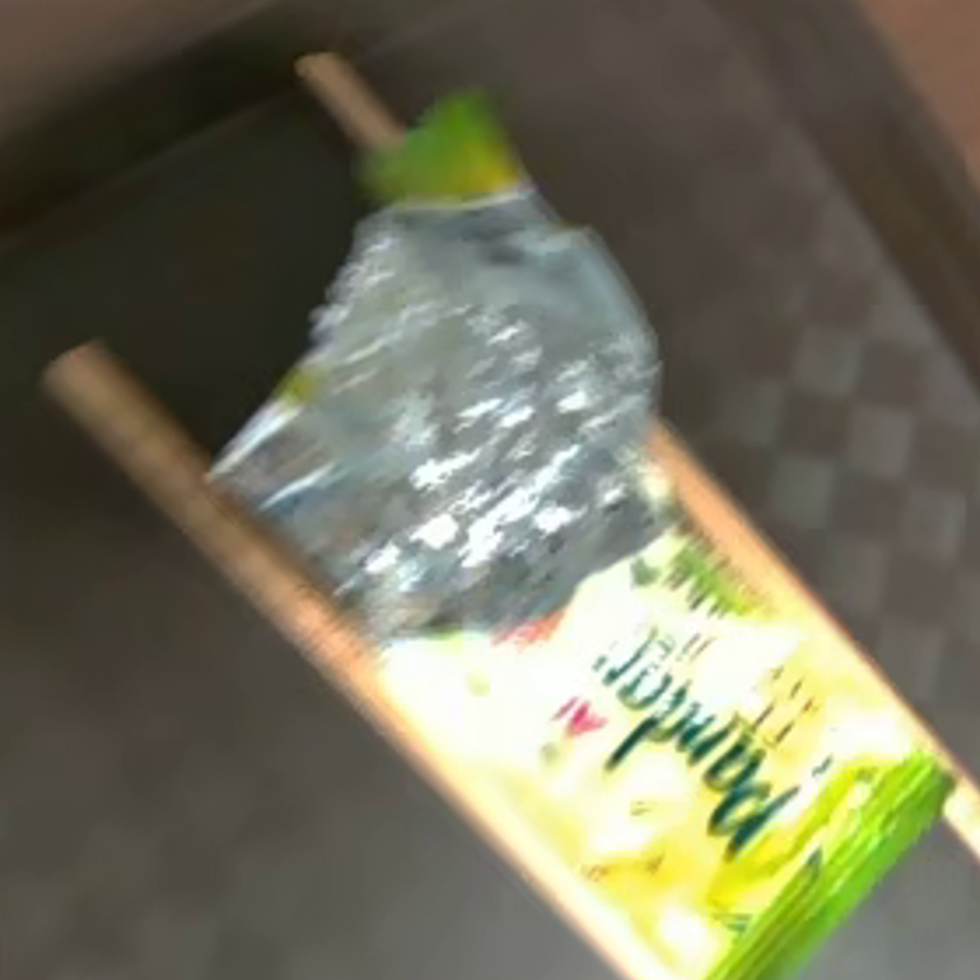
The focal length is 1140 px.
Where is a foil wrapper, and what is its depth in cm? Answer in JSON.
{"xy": [435, 463], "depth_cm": 16.6}
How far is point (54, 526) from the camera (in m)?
0.197
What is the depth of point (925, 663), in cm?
20.6
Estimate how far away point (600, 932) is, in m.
0.188
